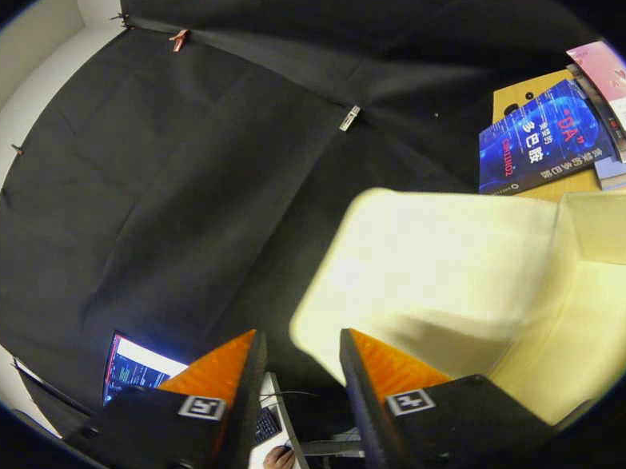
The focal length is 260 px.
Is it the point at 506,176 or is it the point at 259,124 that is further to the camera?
the point at 259,124

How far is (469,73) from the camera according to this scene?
488 millimetres

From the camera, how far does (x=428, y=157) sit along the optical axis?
2.730 ft

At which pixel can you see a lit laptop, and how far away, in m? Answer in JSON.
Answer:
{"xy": [139, 371], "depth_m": 0.503}

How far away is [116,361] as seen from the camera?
0.479 meters

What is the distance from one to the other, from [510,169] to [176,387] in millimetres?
493

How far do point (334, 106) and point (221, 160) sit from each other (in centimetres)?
42.7

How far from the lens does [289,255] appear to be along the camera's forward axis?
0.718 m

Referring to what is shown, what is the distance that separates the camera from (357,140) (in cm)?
78.6

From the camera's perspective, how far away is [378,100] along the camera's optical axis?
719mm

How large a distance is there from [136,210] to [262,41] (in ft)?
2.417

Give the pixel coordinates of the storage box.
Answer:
(471,287)

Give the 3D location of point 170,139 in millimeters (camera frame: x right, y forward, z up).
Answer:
(-416, 642, 318)

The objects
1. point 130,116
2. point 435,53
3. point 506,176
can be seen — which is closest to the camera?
point 506,176

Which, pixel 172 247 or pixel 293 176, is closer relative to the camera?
pixel 172 247

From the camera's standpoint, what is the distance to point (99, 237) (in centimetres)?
56.2

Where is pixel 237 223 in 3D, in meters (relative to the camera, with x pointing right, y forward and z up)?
(-0.201, 0.683, 0.034)

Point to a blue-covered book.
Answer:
[539,139]

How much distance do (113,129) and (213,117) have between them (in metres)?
0.343

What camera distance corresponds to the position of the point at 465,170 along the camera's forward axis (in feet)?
2.639
